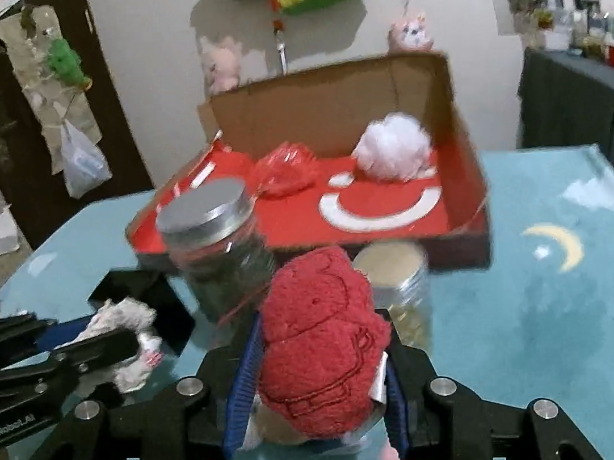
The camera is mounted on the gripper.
Prompt: If a banner gradually covered the image from the bottom up, which of the dark red plush near column 327, row 340 or the white pom-pom near column 393, row 148 would be hidden first?
Response: the dark red plush

Prompt: If you set aside whichever of the dark red plush near column 327, row 340 and the white pom-pom near column 393, row 148 is farther from the camera, is the white pom-pom near column 393, row 148 what remains?
Response: no

Prompt: If a ripple spread out evenly in all directions from the camera, which object would it pass second, the dark red plush near column 327, row 340 or the white pom-pom near column 393, row 148?
Response: the white pom-pom

